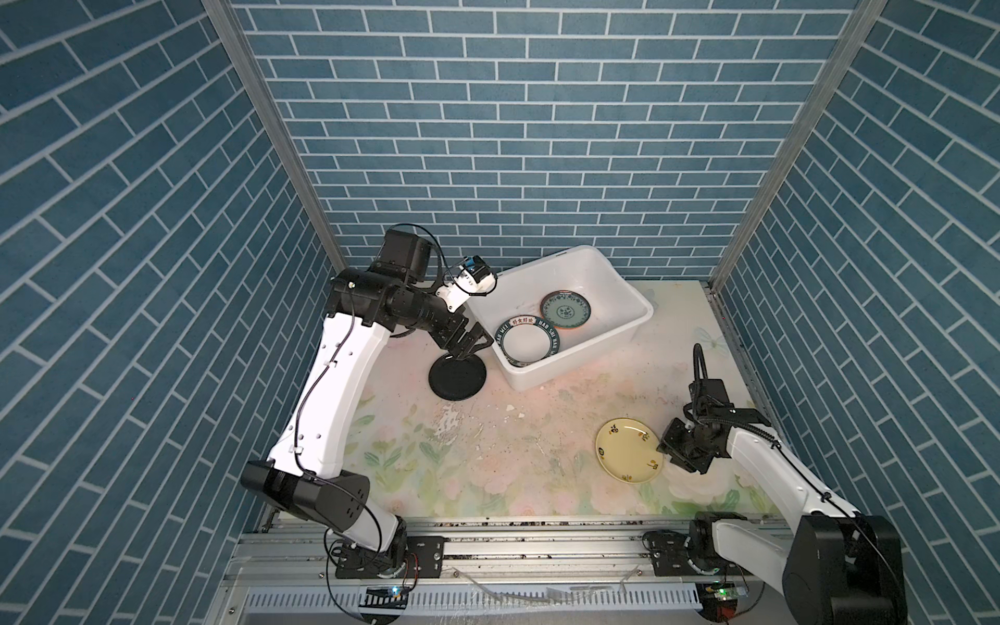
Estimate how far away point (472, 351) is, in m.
0.611
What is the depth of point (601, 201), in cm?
104.4
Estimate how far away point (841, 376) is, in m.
0.787
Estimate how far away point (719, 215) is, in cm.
108.7
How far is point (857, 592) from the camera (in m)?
0.412
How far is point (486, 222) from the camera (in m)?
1.093
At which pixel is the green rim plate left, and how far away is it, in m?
(525, 341), 1.068 m
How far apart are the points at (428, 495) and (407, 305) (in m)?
0.514
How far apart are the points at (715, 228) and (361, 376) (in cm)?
106.1
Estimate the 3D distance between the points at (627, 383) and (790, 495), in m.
0.544
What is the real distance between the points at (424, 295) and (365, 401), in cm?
51.5
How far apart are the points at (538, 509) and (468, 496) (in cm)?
15.2
